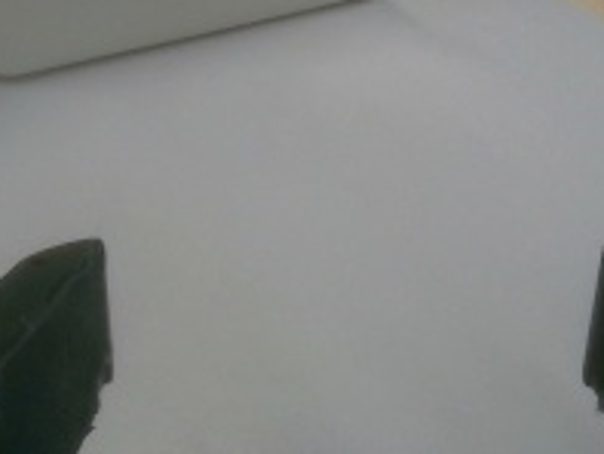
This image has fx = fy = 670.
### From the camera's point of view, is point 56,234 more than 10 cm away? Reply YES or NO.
YES.

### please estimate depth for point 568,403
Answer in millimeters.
Roughly 216 mm from the viewpoint.

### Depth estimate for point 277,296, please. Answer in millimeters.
241 mm.

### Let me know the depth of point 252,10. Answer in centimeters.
Looks like 38.8 cm.

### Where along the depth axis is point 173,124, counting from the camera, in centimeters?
The camera is 31.9 cm from point 173,124.

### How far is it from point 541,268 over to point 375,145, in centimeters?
approx 9.7 cm

